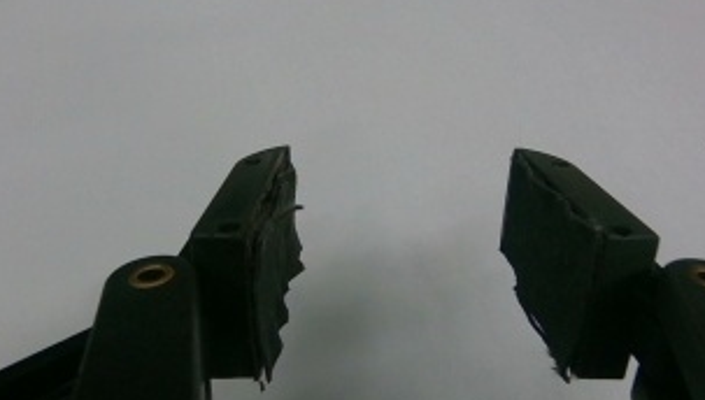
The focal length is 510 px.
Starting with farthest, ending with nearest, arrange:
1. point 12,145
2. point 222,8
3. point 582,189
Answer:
point 222,8, point 12,145, point 582,189

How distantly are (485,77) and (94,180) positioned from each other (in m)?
0.158

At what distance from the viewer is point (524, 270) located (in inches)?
3.78

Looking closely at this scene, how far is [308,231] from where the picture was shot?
0.542 ft

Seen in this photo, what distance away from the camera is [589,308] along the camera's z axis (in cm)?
7.6

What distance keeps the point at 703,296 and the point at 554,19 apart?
211mm

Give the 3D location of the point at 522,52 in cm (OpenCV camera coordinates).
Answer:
(7.7, -6.7, 22.6)

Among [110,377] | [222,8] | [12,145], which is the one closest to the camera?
[110,377]

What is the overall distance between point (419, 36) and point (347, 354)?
0.151 meters

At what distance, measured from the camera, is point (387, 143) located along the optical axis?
0.189 meters

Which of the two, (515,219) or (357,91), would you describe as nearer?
(515,219)

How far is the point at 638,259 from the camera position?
0.072m

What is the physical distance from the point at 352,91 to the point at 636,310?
15.0cm

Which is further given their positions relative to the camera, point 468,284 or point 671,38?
point 671,38

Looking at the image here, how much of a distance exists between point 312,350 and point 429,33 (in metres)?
0.155

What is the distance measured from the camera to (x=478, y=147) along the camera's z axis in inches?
7.49

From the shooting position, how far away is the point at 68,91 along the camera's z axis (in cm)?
19.8

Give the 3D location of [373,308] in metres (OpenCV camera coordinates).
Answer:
(0.006, 0.032, 0.151)

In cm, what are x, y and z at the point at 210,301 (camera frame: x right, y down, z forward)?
(-2.1, 1.5, 7.4)

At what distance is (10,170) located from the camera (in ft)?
0.572

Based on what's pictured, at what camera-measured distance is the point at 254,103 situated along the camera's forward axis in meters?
0.199

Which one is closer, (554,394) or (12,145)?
(554,394)

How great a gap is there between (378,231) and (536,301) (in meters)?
0.079
